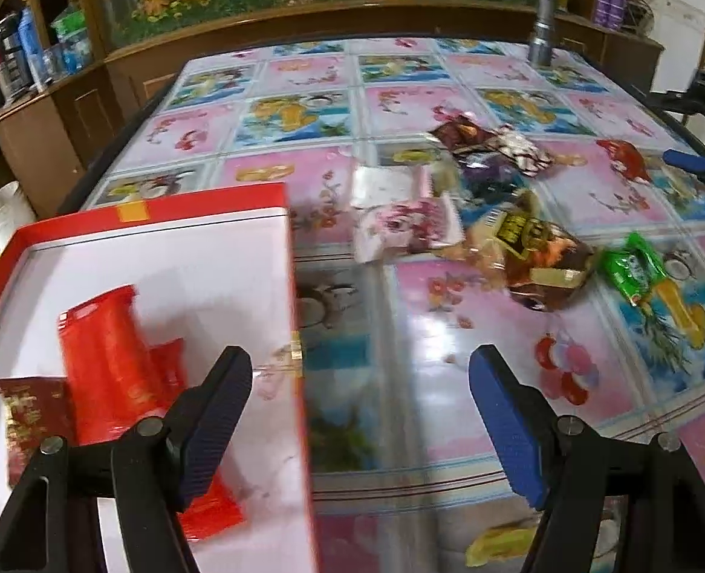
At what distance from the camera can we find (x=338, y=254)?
0.809 feet

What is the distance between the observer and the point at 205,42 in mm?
1033

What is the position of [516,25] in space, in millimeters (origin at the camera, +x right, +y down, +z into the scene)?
(652, -1014, 1100)

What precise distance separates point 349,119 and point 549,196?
0.718 feet

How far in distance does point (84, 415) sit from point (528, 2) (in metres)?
1.720

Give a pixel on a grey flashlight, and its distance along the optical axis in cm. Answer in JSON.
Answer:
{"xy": [545, 26], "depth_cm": 45.4}

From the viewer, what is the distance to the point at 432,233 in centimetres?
23.0

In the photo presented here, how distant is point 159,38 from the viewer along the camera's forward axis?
3.239ft

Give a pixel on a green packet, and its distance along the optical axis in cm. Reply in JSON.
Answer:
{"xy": [635, 271], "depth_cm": 20.0}

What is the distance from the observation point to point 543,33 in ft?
1.520

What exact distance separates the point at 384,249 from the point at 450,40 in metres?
0.567

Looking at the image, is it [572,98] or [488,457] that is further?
[572,98]

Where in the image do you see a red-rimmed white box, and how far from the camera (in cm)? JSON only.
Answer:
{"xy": [149, 292], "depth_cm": 22.2}

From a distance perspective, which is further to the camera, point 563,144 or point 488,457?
point 563,144

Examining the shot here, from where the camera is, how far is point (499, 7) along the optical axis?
3.405 ft

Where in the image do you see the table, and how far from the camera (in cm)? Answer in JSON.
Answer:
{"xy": [439, 370], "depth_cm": 18.9}

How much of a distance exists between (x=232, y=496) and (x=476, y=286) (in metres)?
0.180

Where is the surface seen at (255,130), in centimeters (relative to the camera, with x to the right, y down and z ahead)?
(-10.6, -16.7, 36.8)

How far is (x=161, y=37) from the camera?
99.0 centimetres

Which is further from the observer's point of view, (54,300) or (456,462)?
(54,300)

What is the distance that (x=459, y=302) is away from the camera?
216 mm

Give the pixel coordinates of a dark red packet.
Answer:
[31, 413]
